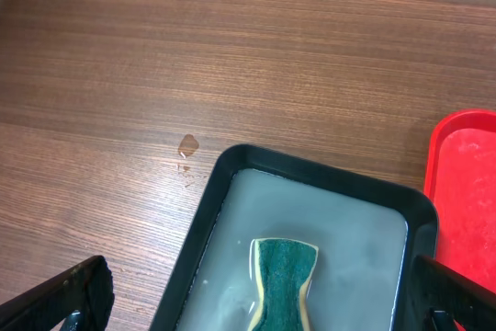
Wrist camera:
Relative to the jaws, the side-to-side position of the sponge seen at [285, 256] is 0.8 inches right.
Depth-wise, along the approach, the tray seen at [490, 176] lies in front of the fingers by 6.9 inches.
The side of the gripper that the tray seen at [490, 176] is on is the right.
Along where the gripper points, the separation between its tips and the sponge seen at [285, 256] is 4.4 inches.
